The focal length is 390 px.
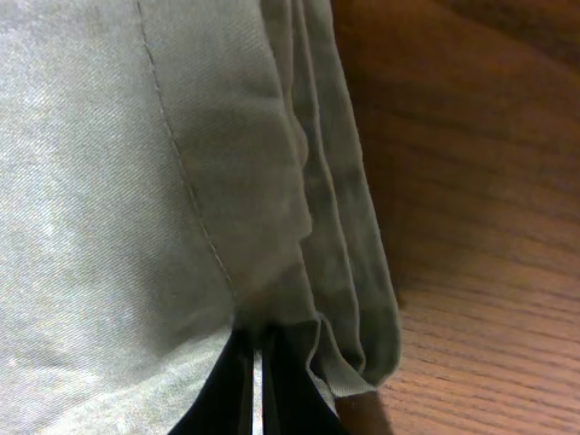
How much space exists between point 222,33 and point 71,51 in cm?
3.0

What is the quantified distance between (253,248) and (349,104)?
0.117ft

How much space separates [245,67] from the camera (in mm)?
72

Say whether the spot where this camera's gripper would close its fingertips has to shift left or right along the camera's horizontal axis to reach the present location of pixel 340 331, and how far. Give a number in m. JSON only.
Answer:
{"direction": "right", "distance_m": 0.021}

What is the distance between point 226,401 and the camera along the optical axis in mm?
62

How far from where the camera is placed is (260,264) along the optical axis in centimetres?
8.7

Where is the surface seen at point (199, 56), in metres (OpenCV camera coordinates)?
(-0.017, -0.030, 0.071)

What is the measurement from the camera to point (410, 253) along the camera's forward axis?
88 millimetres

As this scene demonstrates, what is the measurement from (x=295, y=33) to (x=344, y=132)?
2.1 cm

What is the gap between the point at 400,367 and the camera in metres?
0.101

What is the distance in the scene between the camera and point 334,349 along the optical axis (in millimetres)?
95

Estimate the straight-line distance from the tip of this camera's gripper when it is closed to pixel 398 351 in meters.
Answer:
0.035

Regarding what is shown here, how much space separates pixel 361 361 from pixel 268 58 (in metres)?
0.073

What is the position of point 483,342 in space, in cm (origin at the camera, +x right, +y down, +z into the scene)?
(4.6, 3.0, 9.7)

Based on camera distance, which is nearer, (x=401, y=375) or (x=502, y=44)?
(x=502, y=44)

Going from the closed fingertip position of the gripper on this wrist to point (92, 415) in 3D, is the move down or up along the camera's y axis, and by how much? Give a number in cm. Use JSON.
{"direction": "down", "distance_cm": 2.5}

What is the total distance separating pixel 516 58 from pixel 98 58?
0.251ft

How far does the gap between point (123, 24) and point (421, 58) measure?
0.055 m

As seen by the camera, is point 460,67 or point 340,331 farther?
point 340,331

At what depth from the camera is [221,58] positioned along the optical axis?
0.234ft

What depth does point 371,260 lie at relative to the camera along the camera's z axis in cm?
8.8

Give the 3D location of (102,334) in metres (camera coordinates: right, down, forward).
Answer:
(-0.049, 0.030, 0.097)

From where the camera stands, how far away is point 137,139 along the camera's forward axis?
78mm

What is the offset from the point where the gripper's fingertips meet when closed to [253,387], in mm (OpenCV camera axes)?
(1, 0, -14)
